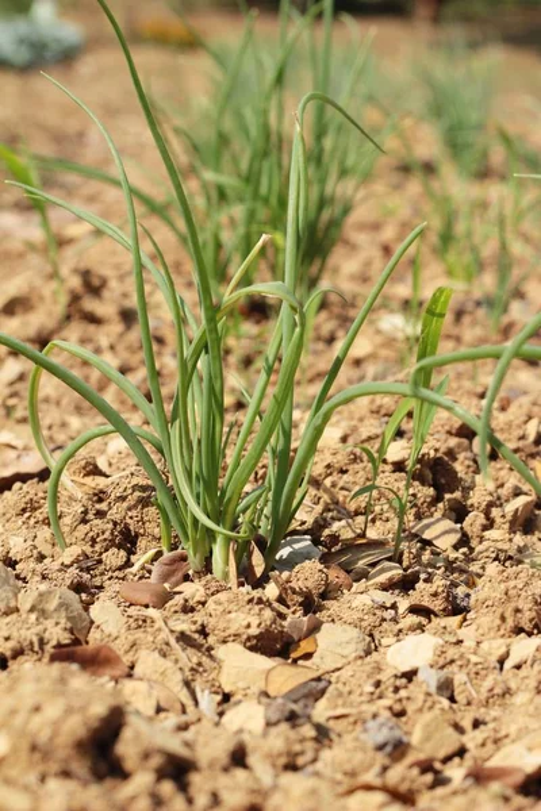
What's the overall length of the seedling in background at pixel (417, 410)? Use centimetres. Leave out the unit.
13.2
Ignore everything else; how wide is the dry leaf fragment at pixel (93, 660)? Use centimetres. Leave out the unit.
1.3
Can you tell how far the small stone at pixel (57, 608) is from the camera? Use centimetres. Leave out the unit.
75.6
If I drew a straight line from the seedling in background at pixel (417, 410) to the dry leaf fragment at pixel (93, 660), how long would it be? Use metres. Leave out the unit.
0.197
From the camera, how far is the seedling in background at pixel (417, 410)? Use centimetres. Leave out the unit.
79.4
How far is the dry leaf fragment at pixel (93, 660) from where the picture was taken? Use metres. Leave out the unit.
0.736
